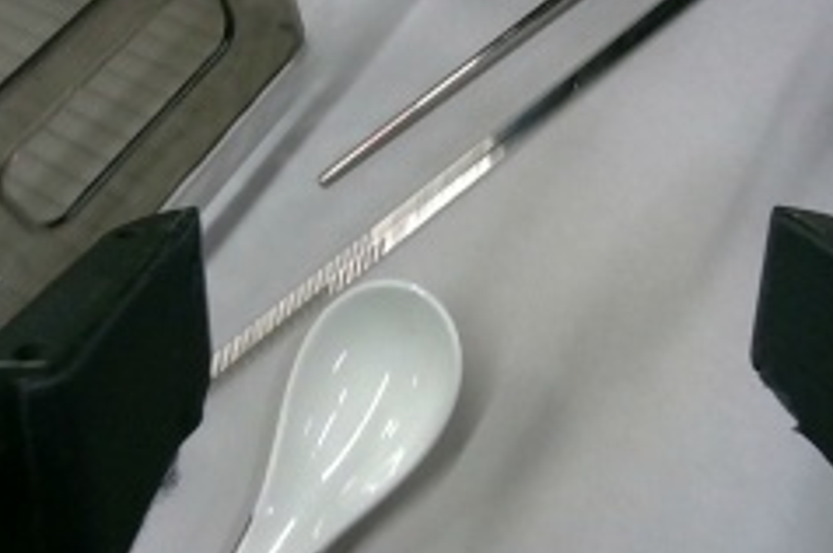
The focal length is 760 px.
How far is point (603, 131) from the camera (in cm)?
24.5
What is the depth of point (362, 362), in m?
0.201
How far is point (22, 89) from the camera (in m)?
0.173
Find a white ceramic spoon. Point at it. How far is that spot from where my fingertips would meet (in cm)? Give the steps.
Where the fingertips would meet: pixel (487, 247), depth: about 11.4 cm
White ceramic spoon: pixel (358, 414), depth: about 19.9 cm
Ahead = object depth - fingertip depth = 19.9 - 11.4 = 8.5 cm
Right of the fingertips: about -2.7 cm
Down from the fingertips: about 5.0 cm
Straight-line distance = sqrt(ahead^2 + right^2 + down^2) = sqrt(8.5^2 + (-2.7)^2 + 5.0^2) = 10.2 cm
